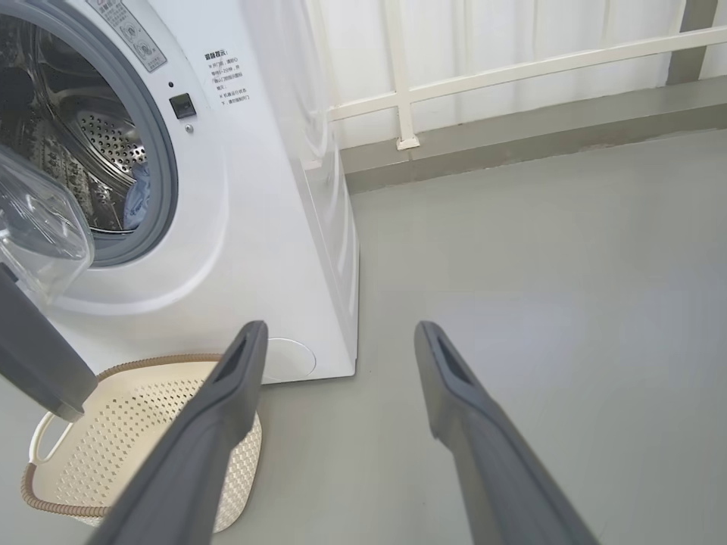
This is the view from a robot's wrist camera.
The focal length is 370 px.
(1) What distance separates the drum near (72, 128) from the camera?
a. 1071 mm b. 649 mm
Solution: b
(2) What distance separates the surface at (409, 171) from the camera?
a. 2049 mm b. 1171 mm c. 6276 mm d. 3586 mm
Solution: b
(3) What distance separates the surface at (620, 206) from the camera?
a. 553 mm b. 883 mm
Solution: b
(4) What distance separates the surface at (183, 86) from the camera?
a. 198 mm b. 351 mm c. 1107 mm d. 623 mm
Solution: b
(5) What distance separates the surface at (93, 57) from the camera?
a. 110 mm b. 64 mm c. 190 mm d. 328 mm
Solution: d
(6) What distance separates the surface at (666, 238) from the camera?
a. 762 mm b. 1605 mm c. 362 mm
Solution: a
